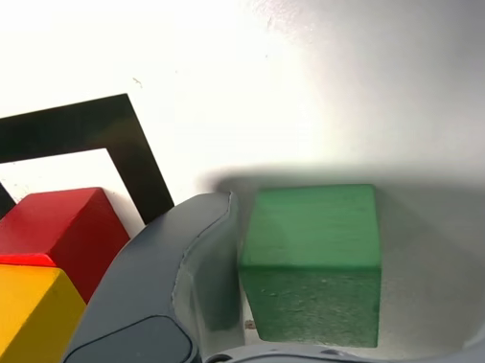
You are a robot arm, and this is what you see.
1. Please work out how wide the green cube at (311, 254) is.
39 millimetres
2. Estimate how far from the lens the red cube at (70, 230) is.
136 millimetres
3. Pick the farther one: the black strip at (100, 124) or the yellow cube at (2, 326).
the black strip
4. For this image, determine the depth of the green cube at (311, 254).
108 millimetres
